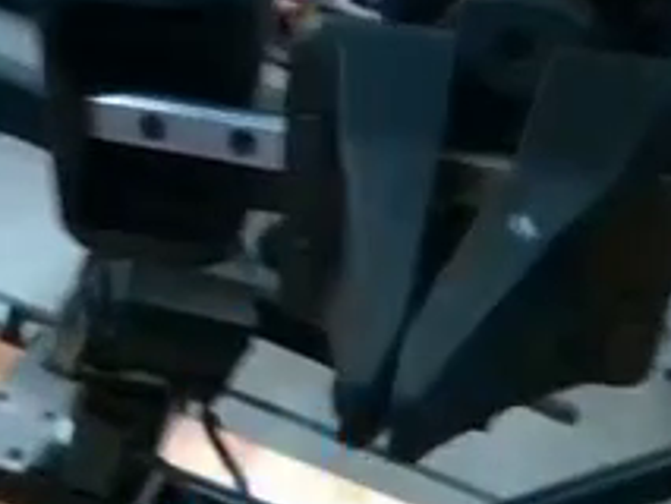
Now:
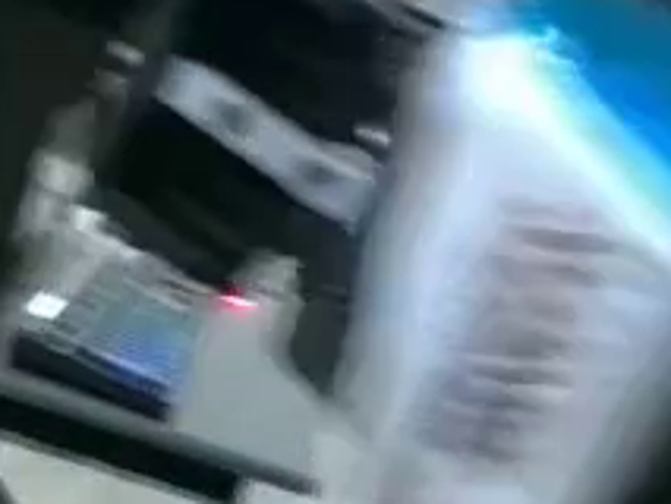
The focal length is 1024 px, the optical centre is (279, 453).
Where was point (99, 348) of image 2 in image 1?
hidden
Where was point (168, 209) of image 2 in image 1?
moved
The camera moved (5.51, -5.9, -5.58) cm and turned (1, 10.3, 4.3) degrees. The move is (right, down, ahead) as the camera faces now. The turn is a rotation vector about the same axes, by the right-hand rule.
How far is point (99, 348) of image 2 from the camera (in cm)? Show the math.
In image 1: hidden, so can't triangulate
Estimated depth ≈ 92.9 cm
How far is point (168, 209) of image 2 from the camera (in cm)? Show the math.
In image 1: it moved, so can't triangulate
Estimated depth ≈ 20.0 cm
